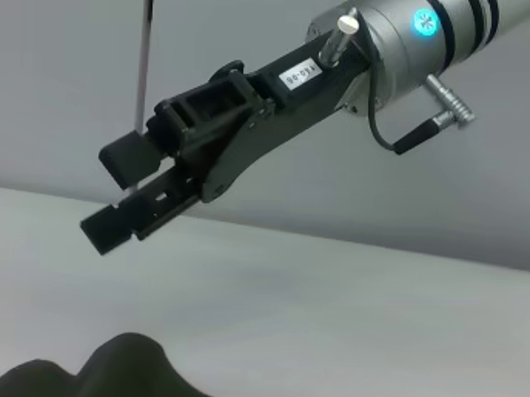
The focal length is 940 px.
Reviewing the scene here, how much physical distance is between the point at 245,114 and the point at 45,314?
207 millimetres

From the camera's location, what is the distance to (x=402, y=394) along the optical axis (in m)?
0.540

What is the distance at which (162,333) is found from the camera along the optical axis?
22.61 inches

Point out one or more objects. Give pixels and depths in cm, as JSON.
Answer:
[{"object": "crumpled sleeve", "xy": [111, 391], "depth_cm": 43.8}]

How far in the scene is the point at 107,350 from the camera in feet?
1.506

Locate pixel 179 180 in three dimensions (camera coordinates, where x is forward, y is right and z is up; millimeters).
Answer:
(499, -45, 9)

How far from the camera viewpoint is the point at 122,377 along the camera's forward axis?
1.456ft

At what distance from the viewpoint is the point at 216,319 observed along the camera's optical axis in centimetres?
60.4

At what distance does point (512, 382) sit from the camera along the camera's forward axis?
0.575m

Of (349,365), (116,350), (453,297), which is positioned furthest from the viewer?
(453,297)

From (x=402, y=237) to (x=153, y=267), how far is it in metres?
0.221

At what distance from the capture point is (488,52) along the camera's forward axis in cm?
73.2

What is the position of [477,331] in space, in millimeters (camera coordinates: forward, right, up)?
(638, 137, -87)

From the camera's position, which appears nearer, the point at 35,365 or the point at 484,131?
the point at 35,365

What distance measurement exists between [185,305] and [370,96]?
0.195 meters

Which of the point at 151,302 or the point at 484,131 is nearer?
the point at 151,302

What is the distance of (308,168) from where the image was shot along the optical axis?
77.8cm

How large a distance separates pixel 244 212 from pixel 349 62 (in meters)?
0.317
